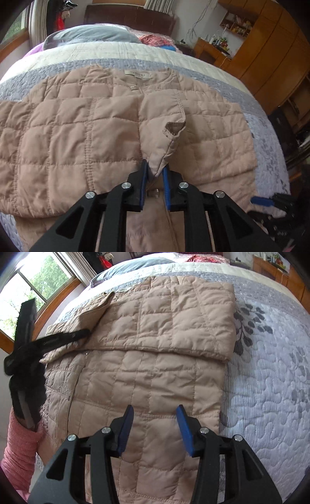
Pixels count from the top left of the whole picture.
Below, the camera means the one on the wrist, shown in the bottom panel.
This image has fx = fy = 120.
Taking 7 centimetres as the threshold, is pixel (226, 435) beyond it from the camera?
yes
Compute the depth of pixel (170, 288) in camera coordinates.
19.1 centimetres
Which lies at the greater depth: pixel (224, 339) or pixel (167, 463)?
pixel (224, 339)
